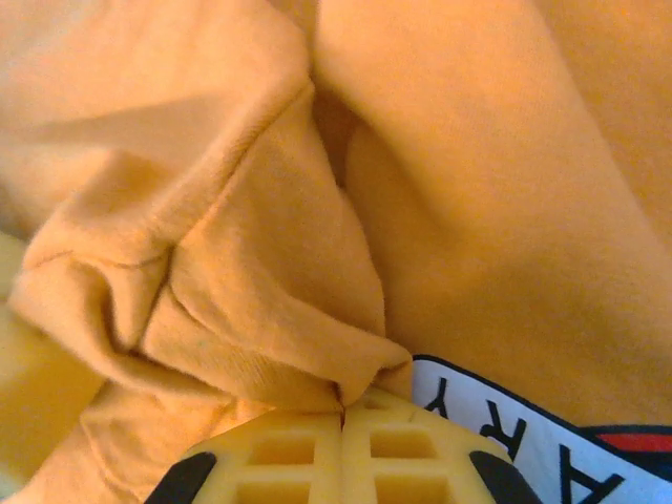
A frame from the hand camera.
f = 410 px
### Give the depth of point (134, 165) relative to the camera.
Roughly 7.7 centimetres.

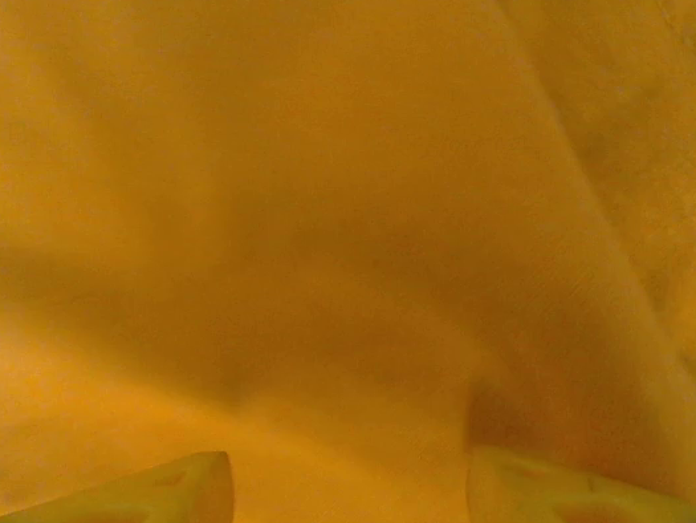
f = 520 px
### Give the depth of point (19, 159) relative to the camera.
Roughly 11.1 centimetres.

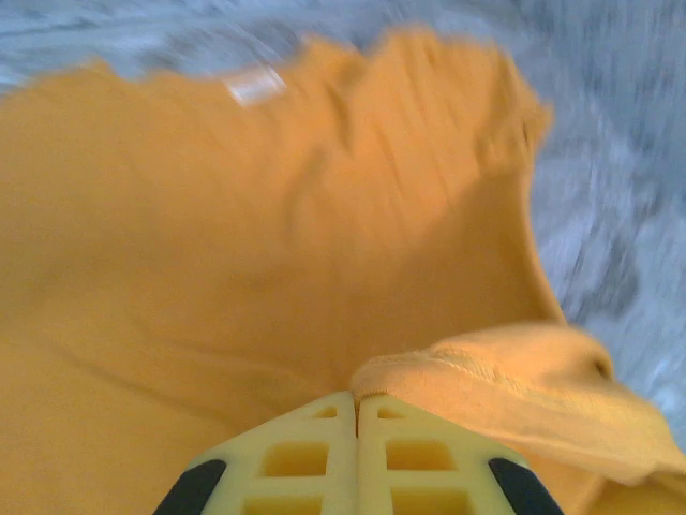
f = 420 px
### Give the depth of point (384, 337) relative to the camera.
Roughly 30.3 centimetres.

